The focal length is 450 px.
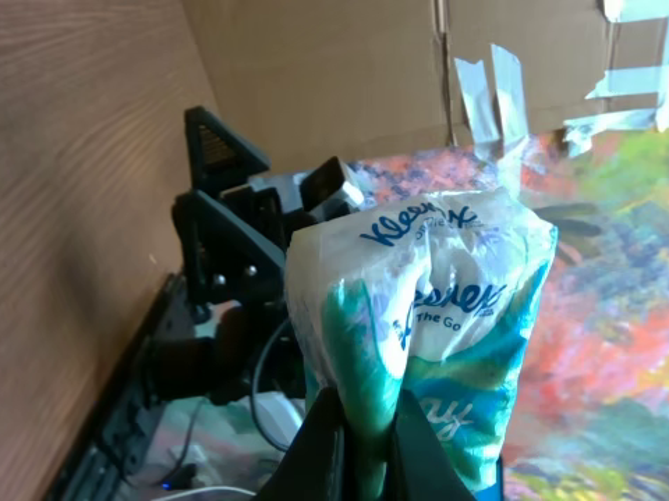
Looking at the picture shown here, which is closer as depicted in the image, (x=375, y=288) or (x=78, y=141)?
(x=375, y=288)

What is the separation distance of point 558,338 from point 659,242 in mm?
356

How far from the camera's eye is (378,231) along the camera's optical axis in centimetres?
8.9

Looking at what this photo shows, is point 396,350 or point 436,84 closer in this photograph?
point 396,350

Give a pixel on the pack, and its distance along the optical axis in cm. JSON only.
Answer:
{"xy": [424, 320], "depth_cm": 9.1}

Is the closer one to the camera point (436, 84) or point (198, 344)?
point (198, 344)

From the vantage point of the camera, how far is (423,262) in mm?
83

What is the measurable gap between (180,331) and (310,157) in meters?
0.50

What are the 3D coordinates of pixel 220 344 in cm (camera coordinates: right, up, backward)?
(-10.7, -9.0, -43.8)

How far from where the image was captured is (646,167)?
92.5cm

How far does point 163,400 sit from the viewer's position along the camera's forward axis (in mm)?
480

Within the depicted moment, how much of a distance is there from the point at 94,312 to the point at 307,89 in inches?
23.12

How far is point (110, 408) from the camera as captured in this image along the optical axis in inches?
16.94

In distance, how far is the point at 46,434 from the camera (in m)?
0.38

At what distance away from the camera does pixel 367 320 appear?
7.8cm

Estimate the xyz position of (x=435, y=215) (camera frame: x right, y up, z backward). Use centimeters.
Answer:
(2.1, 0.7, -9.1)

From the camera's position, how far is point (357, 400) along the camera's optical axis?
0.08 meters

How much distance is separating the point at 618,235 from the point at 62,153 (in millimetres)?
1091
